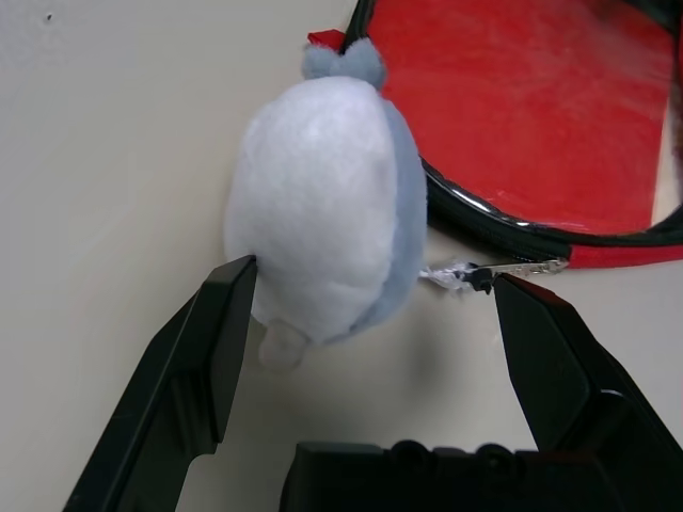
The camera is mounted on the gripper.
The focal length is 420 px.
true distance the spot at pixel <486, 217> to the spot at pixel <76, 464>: 183 millimetres.
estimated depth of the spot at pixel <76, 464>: 150 millimetres.
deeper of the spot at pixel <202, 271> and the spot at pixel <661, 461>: The spot at pixel <202, 271>.
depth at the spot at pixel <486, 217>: 178 millimetres.
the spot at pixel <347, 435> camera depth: 158 millimetres.
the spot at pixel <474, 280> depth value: 176 millimetres.
